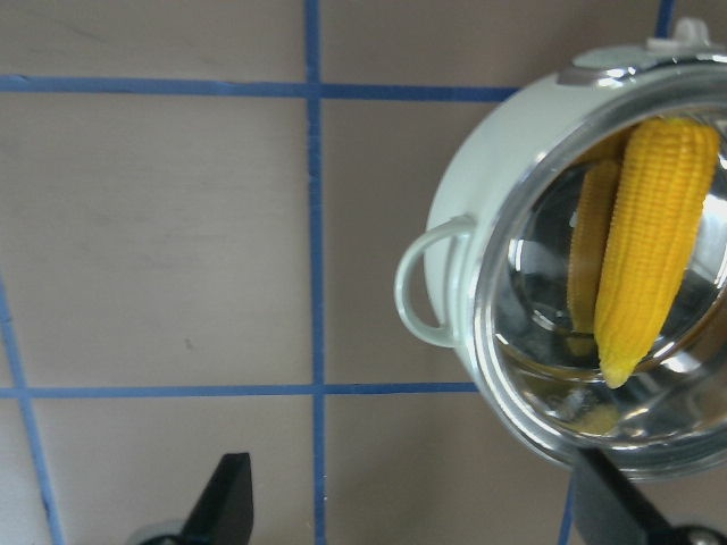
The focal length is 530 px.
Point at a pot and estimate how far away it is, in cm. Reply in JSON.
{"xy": [493, 250], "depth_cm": 26.6}
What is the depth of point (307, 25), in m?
0.338
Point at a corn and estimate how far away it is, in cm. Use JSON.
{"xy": [670, 159], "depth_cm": 28.7}
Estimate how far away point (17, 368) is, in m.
0.413
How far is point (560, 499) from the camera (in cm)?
49.6
